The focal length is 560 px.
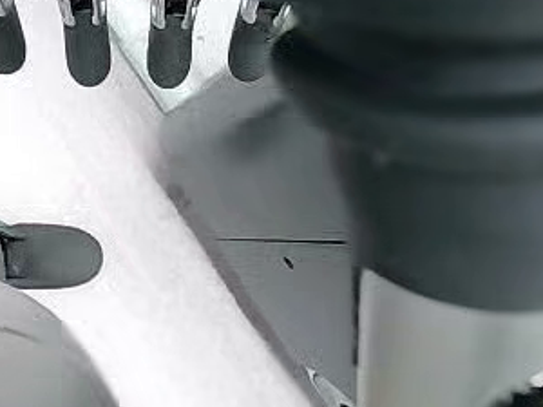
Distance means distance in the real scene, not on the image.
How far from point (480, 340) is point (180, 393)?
0.570 m

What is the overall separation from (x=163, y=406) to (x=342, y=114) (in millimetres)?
591

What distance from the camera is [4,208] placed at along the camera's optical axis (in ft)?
1.784

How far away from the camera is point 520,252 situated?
2.72 inches

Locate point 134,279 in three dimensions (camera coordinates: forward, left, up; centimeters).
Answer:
(59.3, 14.7, -8.2)

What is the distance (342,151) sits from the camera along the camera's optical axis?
7.1 cm

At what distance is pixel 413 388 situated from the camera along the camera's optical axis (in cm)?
9.0

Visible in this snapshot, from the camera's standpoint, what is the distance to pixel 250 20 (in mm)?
176

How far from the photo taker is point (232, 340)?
63.1 cm

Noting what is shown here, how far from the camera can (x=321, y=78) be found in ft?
0.214

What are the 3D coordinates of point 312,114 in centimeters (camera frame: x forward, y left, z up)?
(6.9, -0.4, 1.0)

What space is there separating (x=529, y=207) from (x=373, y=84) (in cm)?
2.0

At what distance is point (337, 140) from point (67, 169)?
55.0 cm

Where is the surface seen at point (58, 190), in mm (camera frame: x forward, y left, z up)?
(566, 222, 14)

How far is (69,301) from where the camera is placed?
1.852ft

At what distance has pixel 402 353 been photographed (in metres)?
0.086

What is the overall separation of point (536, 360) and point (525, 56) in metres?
0.046
